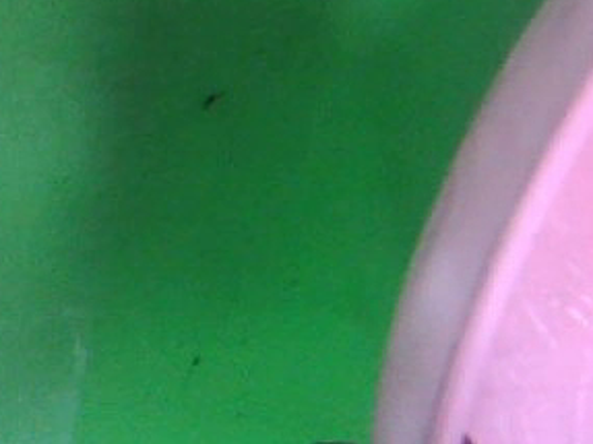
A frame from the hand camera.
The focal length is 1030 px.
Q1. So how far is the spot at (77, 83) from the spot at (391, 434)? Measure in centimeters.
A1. 10.0

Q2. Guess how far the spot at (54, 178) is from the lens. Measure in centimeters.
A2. 17.9

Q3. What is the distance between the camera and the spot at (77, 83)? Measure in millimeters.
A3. 177

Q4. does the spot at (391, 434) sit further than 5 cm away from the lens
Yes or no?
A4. Yes.

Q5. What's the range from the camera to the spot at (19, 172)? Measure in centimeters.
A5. 17.7

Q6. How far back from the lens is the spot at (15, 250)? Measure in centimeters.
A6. 17.9

